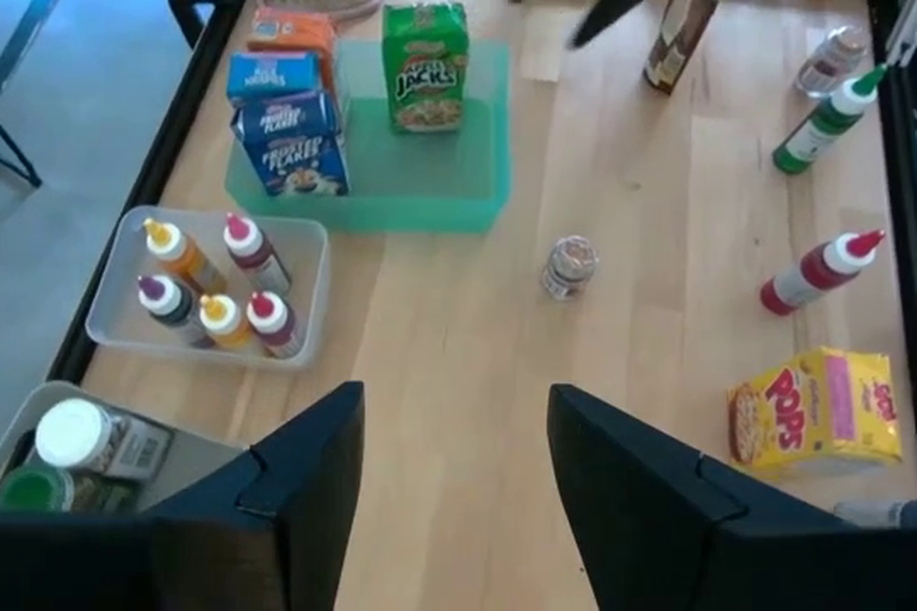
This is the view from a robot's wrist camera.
> width check, the white cap @ 77,426 vs 1 inch: is it wider
[A] Yes
[B] No
[A]
> Is the white cap @ 77,426 nearer the camera than the small green cereal carton, or is it the reverse?
[A] the white cap
[B] the small green cereal carton
[A]
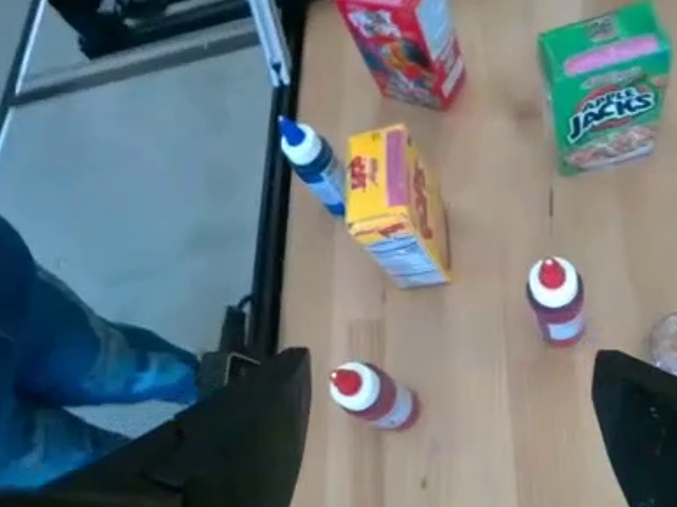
> width check, the green carton vs 2 inches: is it wider
[A] Yes
[B] No
[A]
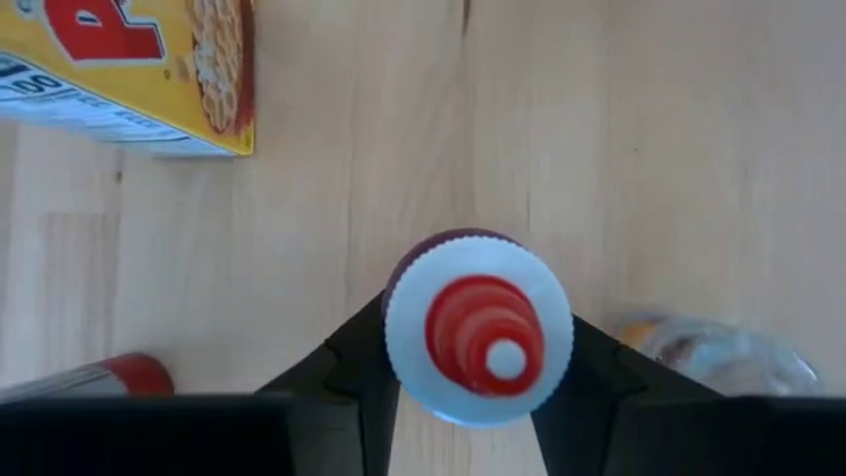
> width check, the red nozzle cap @ 483,324 vs 1 inch: is it wider
[A] No
[B] Yes
[A]
